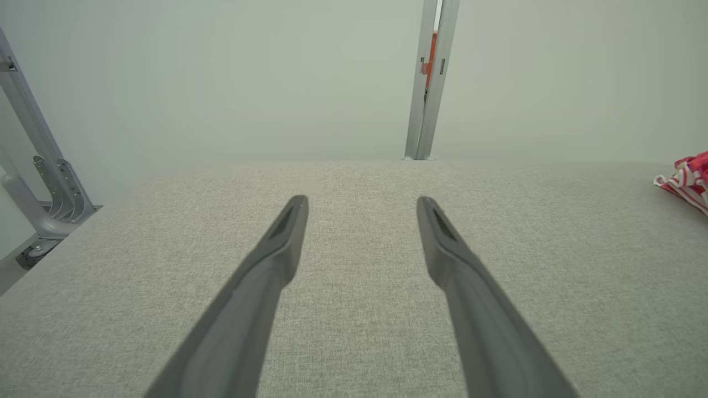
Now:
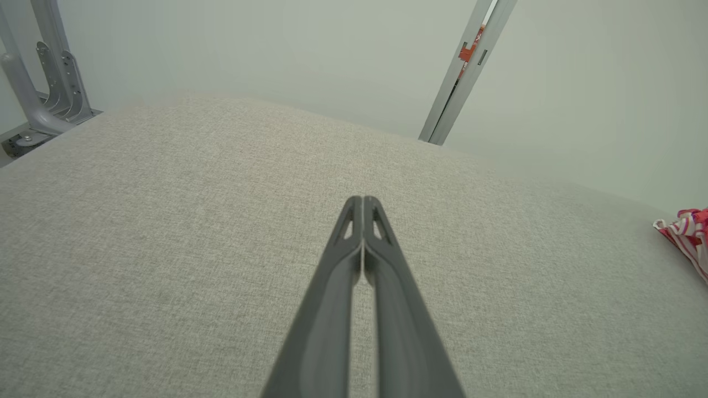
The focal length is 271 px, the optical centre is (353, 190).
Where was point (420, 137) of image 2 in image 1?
[406, 156]
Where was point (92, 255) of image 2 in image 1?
[95, 357]
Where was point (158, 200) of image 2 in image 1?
[151, 287]
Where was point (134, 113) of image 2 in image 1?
[123, 206]
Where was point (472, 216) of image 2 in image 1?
[460, 225]
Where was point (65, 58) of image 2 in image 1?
[61, 165]
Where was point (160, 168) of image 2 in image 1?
[150, 255]
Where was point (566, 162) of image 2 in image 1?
[554, 140]
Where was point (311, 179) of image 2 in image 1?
hidden
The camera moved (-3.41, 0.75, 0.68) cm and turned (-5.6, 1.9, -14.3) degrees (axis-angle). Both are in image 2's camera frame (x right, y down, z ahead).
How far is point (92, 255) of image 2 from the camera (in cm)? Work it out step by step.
Same point in image 1: (95, 357)
Lens distortion: too large to triangulate
Estimated depth ≈ 17.5 cm
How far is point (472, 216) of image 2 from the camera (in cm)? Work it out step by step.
Same point in image 1: (460, 225)
Lens distortion: small
Corrected for the turn = (460, 225) rotated by (5.6, -1.9, 14.3) degrees = (440, 222)
Shift in x = 440 - 472 = -32 px
Pixels from centre = 440 - 353 = 87 px
Depth = (focal length × move right - pixels from centre × move ahead) / shift = (271 × (-3.41) - 87 × 0.68) / (-32) = (-924.11 - 59.16) / (-32) = -983.27 / (-32) = 30.7 cm
